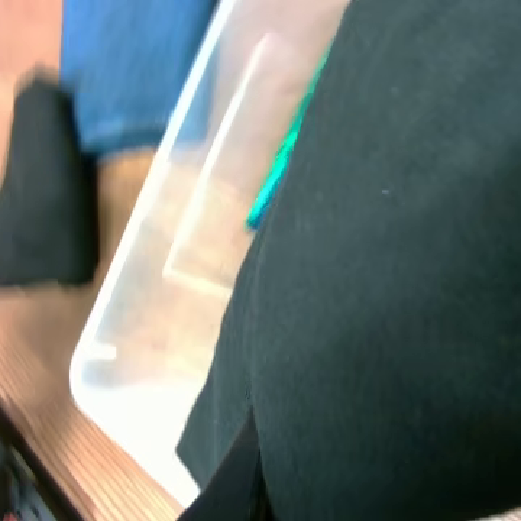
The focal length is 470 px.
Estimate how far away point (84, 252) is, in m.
0.52
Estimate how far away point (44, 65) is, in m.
0.67
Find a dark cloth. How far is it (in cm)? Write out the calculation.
Location: (44, 216)
Opposite edges: (39, 75), (46, 279)
Size in the image = √((46 - 39)² + (279 - 75)²) = 204 px
True size ≈ 23.2 cm
Depth = focal length · true size / size in the image = 470 · 23.2 / 204 = 53.5 cm
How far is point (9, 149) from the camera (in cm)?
56.9
